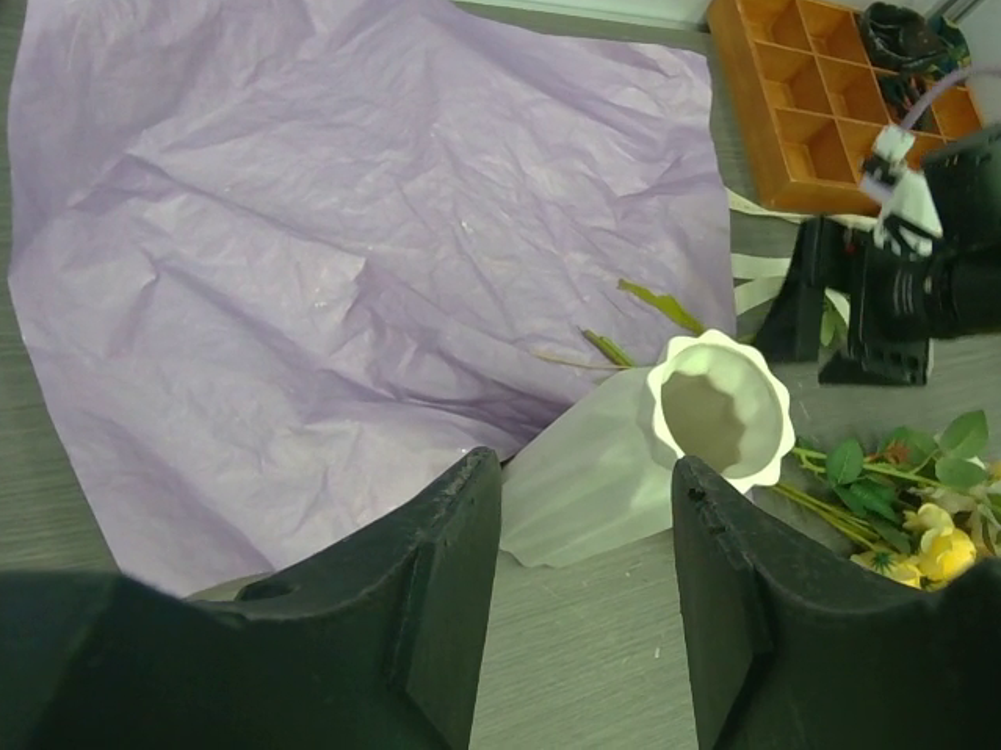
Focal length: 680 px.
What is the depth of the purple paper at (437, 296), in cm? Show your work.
Actual size ≈ 50.7 cm
Opposite edges: (13, 296), (730, 296)
Apparent size = 730 - 13 = 717 px
Distance = focal length · actual size / apparent size = 680 · 50.7 / 717 = 48.1 cm
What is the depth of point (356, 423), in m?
0.43
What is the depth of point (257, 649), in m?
0.05
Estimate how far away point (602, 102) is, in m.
0.63
